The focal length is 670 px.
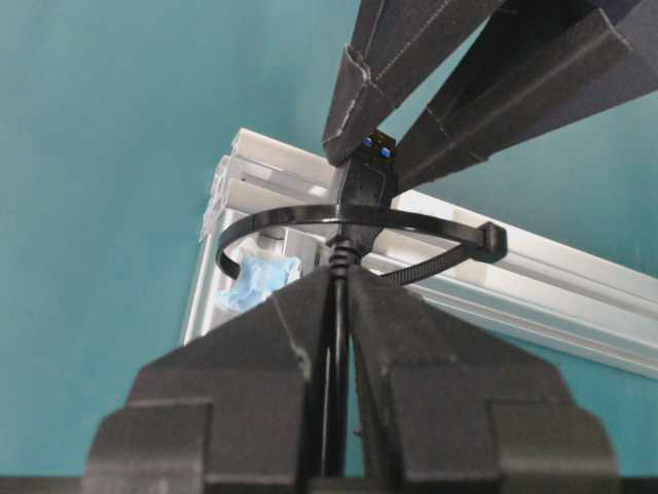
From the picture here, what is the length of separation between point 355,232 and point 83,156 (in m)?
0.089

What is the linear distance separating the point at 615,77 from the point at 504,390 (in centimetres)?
7.7

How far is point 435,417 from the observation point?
70mm

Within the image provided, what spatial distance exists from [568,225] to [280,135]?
0.124m

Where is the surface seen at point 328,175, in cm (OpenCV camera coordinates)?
(0.1, -2.3, 19.4)

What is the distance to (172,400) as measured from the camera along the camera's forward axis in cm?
7.2

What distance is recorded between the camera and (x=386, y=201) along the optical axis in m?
0.156

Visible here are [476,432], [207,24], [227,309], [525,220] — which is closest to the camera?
[476,432]

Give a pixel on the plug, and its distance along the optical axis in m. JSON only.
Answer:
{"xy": [367, 185], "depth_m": 0.155}

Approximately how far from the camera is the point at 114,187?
0.648ft

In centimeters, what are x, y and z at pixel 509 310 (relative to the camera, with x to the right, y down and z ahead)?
(5.9, 1.7, 21.5)

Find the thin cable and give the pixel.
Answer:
(337,308)

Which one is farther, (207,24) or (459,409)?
(207,24)

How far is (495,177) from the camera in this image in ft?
0.854

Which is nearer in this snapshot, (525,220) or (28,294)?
(28,294)

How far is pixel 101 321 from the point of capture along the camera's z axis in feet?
0.603

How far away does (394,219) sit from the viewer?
0.152 meters

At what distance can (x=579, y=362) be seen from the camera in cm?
24.9

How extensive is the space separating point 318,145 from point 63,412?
0.386 ft
